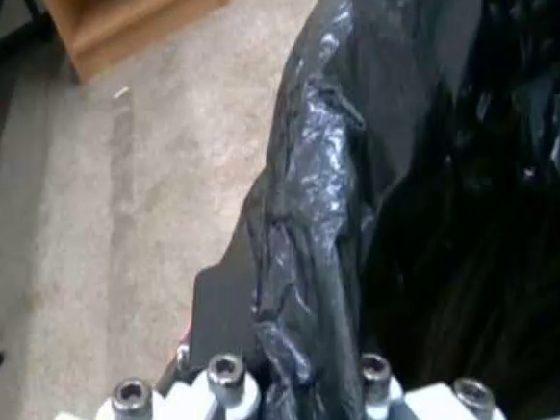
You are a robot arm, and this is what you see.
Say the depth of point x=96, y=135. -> I'd say 38.6in.
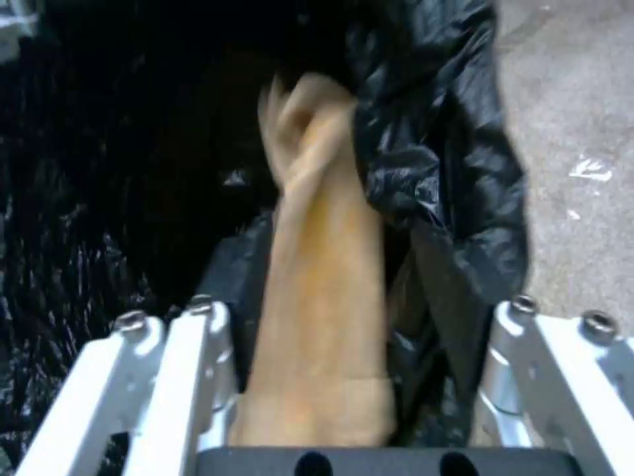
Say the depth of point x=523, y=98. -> I'd say 27.0in.
